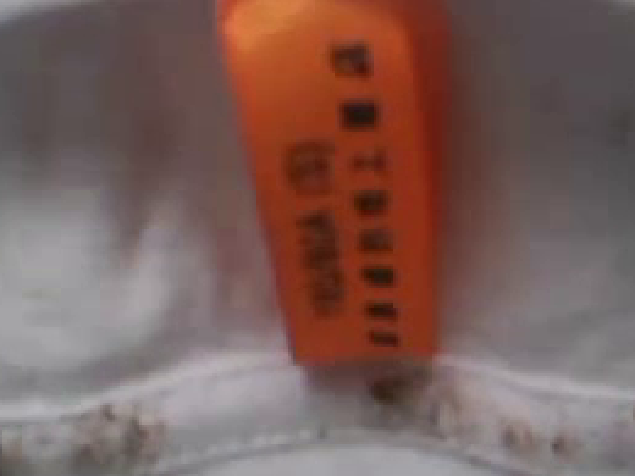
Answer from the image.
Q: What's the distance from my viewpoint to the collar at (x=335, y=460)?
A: Somewhere near 117 mm.
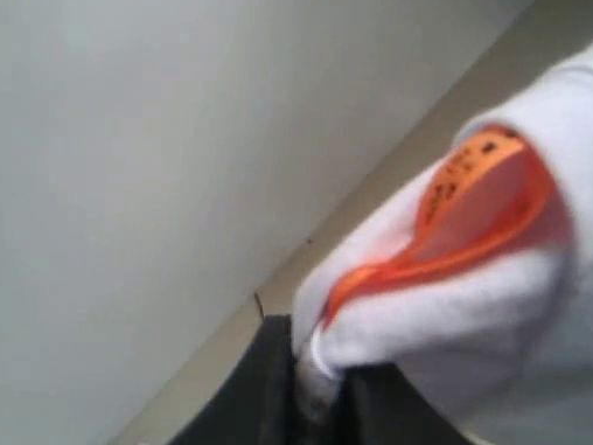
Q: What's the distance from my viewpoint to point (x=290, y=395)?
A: Somewhere near 85 mm.
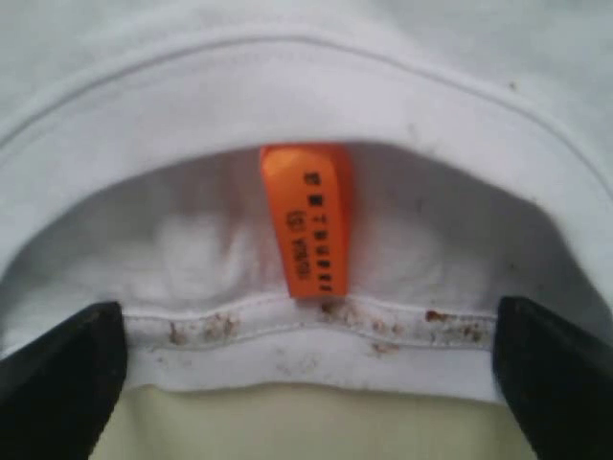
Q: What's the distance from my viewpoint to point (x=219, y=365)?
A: Somewhere near 118 mm.
